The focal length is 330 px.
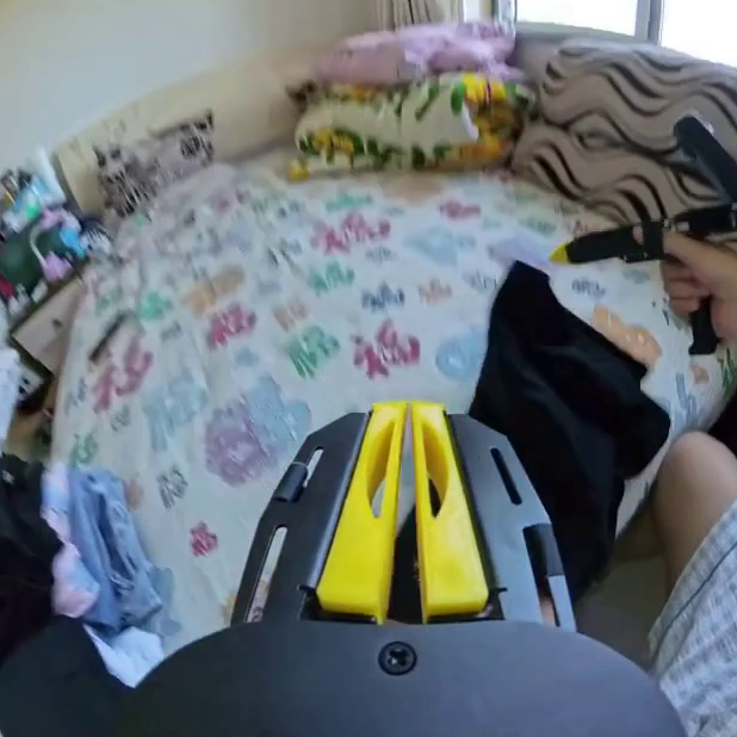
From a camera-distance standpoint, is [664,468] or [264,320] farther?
[264,320]

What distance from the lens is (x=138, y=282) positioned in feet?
3.479

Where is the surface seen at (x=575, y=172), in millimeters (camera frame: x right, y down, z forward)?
(672, -684, 885)

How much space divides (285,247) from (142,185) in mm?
1195

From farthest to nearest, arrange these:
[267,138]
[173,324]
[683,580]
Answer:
1. [267,138]
2. [173,324]
3. [683,580]

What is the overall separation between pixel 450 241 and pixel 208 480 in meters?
0.775

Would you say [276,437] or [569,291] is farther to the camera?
[569,291]

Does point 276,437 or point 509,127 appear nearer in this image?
point 276,437

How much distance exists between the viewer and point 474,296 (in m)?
0.677

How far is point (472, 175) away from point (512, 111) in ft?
1.100

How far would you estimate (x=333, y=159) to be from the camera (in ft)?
4.201

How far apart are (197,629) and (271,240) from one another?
999mm

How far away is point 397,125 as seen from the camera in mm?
1081

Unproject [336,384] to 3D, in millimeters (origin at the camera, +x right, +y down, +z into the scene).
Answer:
(-56, 28, 591)

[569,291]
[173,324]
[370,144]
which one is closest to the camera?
[569,291]

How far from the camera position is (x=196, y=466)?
538mm

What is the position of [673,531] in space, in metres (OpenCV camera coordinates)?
(0.455, 0.239, 0.327)

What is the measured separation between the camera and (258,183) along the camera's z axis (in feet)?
4.669

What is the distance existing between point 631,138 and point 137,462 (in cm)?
154.3

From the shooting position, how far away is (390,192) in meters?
1.096

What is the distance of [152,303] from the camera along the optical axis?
93.1cm

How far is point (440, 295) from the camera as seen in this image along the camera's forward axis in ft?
2.272

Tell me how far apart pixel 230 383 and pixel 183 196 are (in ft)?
4.225
